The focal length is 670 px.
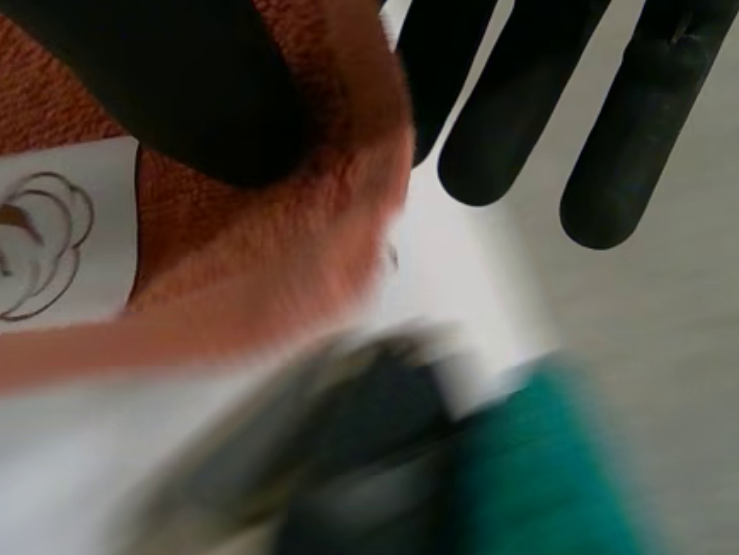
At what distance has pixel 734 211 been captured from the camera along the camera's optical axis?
1.783 feet

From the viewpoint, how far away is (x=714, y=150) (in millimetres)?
537

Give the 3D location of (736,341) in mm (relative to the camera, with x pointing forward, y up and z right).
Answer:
(579, -56, 320)

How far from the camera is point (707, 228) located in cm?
56.1

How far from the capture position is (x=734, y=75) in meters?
0.51

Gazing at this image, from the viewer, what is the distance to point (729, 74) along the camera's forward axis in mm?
511

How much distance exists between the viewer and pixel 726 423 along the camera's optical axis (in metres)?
0.61

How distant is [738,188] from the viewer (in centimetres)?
53.7

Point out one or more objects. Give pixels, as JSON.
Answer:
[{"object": "white label", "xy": [7, 239]}]

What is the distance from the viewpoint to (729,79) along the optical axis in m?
0.51
